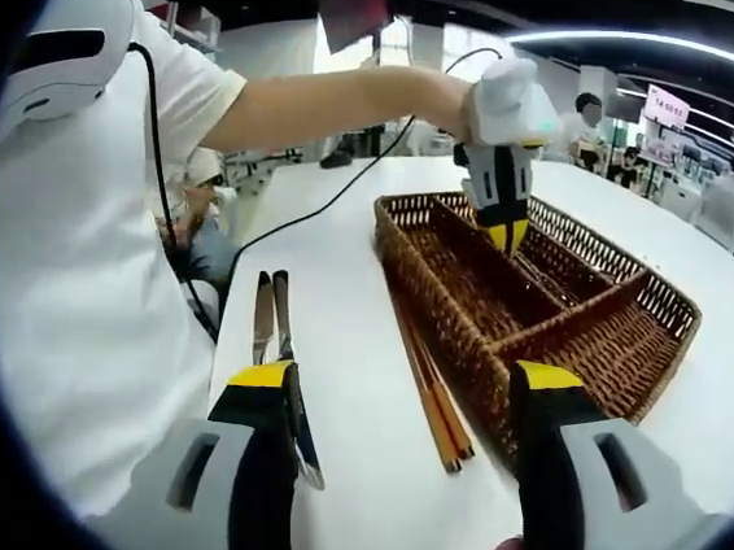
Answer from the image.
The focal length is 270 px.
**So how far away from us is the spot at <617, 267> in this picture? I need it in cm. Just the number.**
22.5

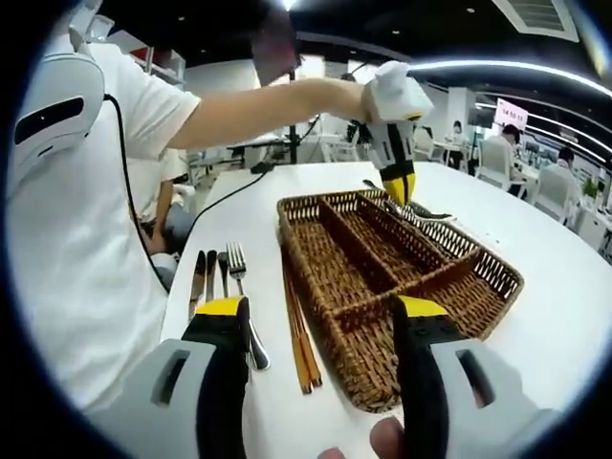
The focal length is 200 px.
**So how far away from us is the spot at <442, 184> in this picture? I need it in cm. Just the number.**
69.2

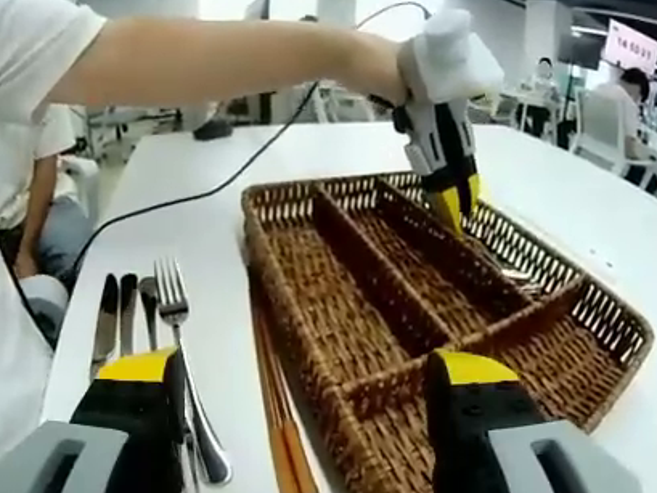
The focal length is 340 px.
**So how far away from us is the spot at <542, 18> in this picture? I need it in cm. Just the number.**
356.9

